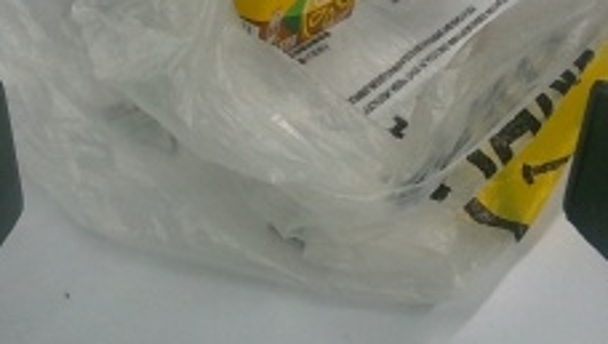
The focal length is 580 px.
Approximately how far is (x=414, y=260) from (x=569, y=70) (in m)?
0.08

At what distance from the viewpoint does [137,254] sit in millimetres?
164

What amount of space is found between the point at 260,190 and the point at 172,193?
0.03 m

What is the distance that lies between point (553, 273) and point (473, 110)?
2.61 inches

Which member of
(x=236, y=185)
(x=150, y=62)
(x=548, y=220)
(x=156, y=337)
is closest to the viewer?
(x=150, y=62)

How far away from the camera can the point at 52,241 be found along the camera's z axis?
0.529ft

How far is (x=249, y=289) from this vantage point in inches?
6.44

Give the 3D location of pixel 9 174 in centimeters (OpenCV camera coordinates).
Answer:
(-4.3, 0.0, 8.1)

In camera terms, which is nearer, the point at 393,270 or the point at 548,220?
the point at 393,270

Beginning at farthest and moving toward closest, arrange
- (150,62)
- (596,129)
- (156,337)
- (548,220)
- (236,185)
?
(548,220), (236,185), (156,337), (150,62), (596,129)

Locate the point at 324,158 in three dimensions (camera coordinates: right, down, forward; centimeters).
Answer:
(0.5, -0.4, 14.4)

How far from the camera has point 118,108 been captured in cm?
19.2

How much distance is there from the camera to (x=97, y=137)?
0.17 metres

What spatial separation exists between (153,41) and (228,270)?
0.07 m

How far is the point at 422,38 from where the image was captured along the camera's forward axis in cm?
25.3

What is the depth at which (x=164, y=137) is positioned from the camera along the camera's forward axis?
0.19 metres

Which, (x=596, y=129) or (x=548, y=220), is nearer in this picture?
(x=596, y=129)

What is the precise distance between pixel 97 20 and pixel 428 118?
83 mm

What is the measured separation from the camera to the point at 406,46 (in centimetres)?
24.7

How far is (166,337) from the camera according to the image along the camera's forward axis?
150mm

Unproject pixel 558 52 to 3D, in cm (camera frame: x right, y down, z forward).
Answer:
(7.6, -3.6, 17.7)

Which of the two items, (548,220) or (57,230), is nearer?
(57,230)

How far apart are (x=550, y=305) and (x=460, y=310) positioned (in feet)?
0.09
